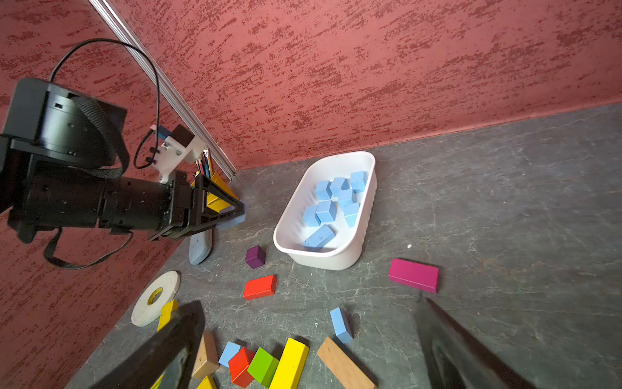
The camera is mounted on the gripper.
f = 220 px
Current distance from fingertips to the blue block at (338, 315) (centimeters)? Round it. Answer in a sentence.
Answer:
The straight-line distance between the gripper tips and the blue block at (338, 315) is 23 centimeters.
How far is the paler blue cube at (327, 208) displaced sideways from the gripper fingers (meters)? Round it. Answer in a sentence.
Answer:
Measured sideways from the fingers, the position of the paler blue cube at (327, 208) is 0.04 meters right.
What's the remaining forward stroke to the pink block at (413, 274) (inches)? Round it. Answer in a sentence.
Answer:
The approach depth from the fingertips to the pink block at (413, 274) is about 6 inches.
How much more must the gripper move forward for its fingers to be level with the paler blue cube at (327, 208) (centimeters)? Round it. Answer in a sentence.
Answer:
Ignoring sideways offset, the paler blue cube at (327, 208) is ahead of the fingertips along the gripper's axis by 32 centimeters.
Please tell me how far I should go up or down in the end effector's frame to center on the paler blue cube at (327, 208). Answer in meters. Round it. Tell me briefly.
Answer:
It's 0.14 meters down in the gripper's frame.
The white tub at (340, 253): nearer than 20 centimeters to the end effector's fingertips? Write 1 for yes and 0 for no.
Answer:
0
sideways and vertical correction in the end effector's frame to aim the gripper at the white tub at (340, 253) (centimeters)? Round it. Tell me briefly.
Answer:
The gripper should go 5 centimeters right and 14 centimeters down.
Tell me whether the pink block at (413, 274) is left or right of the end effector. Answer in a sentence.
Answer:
To line up with the pink block at (413, 274), the gripper must shift right.
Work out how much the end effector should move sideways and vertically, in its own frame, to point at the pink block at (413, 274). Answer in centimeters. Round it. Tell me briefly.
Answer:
Move 14 centimeters right and 14 centimeters down.
